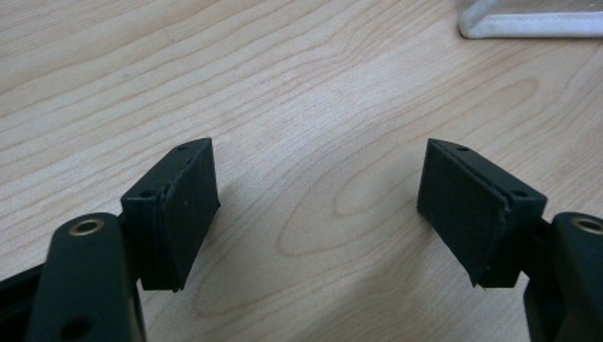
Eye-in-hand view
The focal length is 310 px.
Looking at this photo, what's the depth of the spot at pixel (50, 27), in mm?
The spot at pixel (50, 27) sits 134 mm from the camera.
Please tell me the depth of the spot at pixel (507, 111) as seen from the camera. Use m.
In camera coordinates, the spot at pixel (507, 111) has a depth of 0.123 m.
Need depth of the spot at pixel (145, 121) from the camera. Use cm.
From where the picture was taken, the spot at pixel (145, 121) is about 11.6 cm away.
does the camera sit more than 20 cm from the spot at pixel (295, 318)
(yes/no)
no
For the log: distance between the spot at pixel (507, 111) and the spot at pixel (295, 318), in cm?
Between the spot at pixel (507, 111) and the spot at pixel (295, 318), the distance is 11.3 cm.
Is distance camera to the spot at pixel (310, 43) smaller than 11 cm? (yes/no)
no
